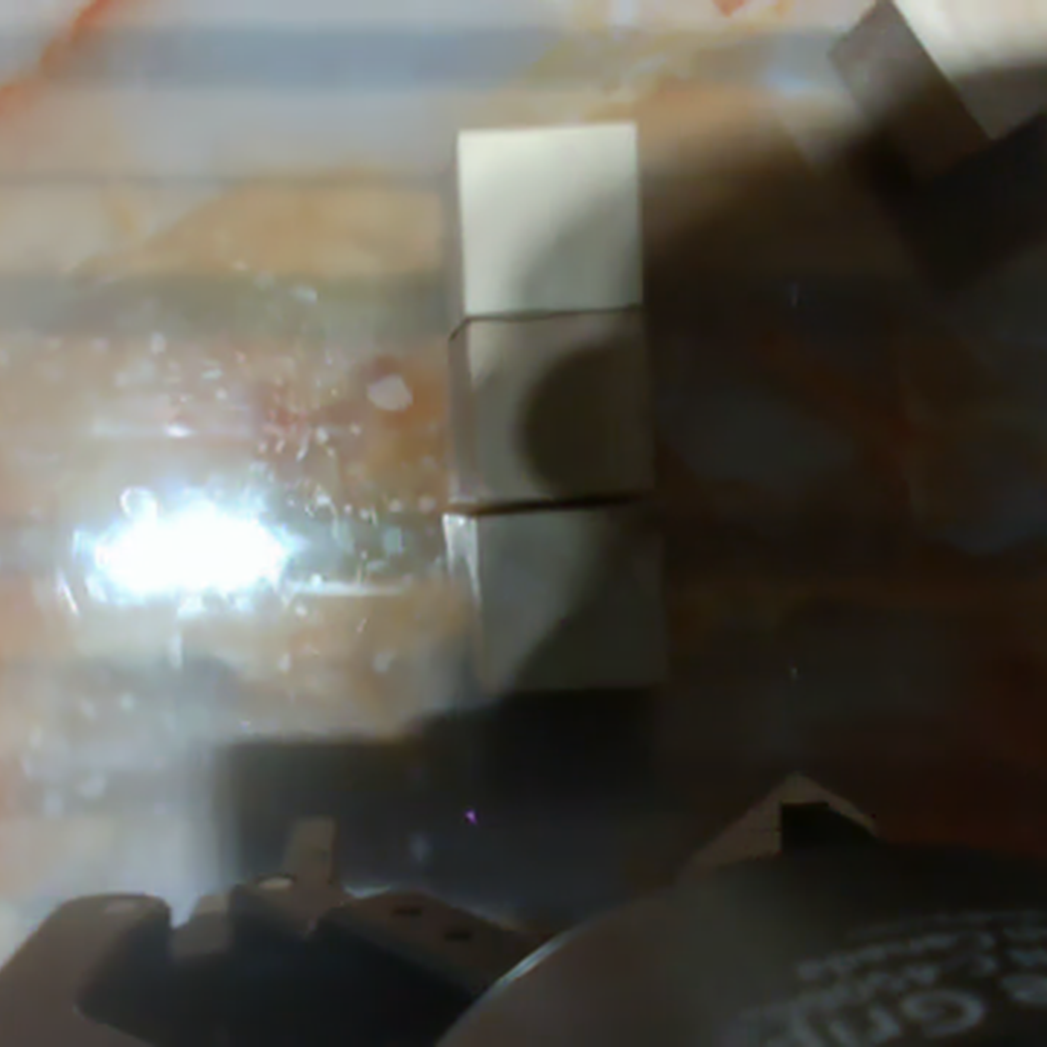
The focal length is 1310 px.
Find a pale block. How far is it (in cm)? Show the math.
Pixel: (565, 565)
Opposite edges: (479, 606), (659, 595)
Apparent size = √((659 − 479)² + (606 − 595)²) = 180 px
Real size ≈ 2.9 cm
Depth = focal length × real size / apparent size = 1310 × 2.9 / 180 = 21.1 cm
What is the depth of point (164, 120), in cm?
24.2
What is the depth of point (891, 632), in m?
0.243
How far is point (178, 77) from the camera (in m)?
0.242
